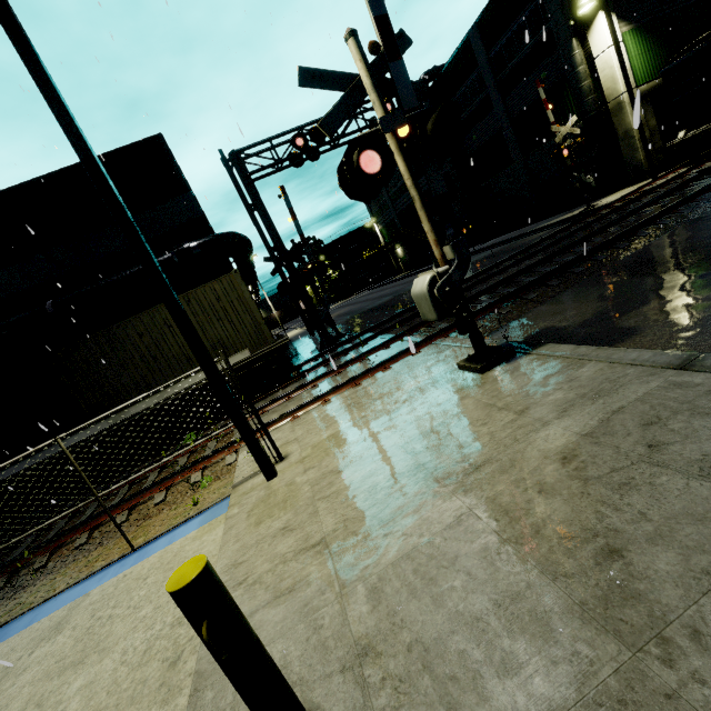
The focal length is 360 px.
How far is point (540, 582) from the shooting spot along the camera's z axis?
85.8 inches

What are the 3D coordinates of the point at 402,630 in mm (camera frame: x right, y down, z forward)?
(305, 1775, 2295)

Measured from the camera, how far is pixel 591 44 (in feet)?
65.6

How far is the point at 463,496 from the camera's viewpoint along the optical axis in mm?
3193

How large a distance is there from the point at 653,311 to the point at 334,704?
6.41 m

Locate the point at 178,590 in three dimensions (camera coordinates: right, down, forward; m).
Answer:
(-0.84, 1.12, 1.69)

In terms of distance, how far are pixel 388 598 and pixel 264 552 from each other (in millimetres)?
1728

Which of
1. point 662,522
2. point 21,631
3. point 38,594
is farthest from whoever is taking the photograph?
point 38,594

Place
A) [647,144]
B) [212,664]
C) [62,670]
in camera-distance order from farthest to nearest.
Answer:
[647,144], [62,670], [212,664]

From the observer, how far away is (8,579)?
6.20 metres

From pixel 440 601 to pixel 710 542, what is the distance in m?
1.57

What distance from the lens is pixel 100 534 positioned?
6891 millimetres

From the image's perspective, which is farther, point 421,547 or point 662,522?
point 421,547

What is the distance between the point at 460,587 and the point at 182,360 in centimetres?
1090

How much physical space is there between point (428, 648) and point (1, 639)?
6.29 m

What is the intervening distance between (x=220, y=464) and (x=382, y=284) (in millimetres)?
50664

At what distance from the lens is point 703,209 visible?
31.3 feet

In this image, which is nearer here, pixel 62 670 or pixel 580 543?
pixel 580 543

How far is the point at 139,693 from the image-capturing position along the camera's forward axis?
2918mm

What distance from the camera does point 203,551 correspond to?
4.57m

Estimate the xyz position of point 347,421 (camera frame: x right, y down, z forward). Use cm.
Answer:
(-15, 117, 629)

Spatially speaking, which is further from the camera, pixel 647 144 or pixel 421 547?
pixel 647 144

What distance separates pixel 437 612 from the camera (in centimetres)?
230
